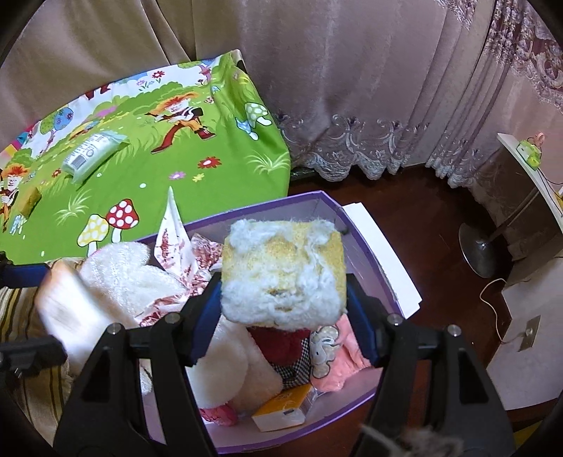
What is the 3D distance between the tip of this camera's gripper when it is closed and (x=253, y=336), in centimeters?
11.9

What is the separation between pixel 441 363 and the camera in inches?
1.88

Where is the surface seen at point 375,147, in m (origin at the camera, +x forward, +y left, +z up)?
(0.928, -0.432, 0.340)

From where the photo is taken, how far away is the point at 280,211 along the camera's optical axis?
276 millimetres

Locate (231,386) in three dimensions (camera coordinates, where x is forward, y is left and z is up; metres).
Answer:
(0.160, 0.051, -0.163)

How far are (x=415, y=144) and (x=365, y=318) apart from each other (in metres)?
1.260

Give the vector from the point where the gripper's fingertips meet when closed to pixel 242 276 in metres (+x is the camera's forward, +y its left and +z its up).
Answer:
(-0.028, 0.021, 0.009)

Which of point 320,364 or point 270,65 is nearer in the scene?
point 320,364

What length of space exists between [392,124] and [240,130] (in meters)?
0.775

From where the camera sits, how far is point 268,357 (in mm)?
197

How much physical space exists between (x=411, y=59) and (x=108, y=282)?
0.982m

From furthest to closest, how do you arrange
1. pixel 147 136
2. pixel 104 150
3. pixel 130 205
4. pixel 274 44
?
pixel 274 44, pixel 147 136, pixel 104 150, pixel 130 205

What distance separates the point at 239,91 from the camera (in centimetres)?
35.0

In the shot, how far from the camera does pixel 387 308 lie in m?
0.207

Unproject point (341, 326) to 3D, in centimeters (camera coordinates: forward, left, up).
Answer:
(22.7, -6.7, -12.6)

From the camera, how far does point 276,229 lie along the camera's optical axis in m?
0.110

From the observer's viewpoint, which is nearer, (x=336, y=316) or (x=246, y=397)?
(x=336, y=316)

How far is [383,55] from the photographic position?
51.6 centimetres

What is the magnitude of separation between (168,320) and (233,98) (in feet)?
1.405

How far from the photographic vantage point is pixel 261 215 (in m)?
0.268

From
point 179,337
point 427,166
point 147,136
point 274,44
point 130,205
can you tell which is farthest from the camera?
point 427,166

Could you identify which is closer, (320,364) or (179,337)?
(179,337)

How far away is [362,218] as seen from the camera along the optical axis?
40.7 cm

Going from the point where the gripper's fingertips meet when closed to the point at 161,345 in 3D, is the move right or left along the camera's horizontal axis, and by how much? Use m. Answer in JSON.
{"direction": "left", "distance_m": 0.044}

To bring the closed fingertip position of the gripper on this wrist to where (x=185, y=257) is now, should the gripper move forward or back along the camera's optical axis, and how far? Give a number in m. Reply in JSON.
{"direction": "forward", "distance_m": 0.070}

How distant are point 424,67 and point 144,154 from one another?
95.4cm

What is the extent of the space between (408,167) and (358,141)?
664 millimetres
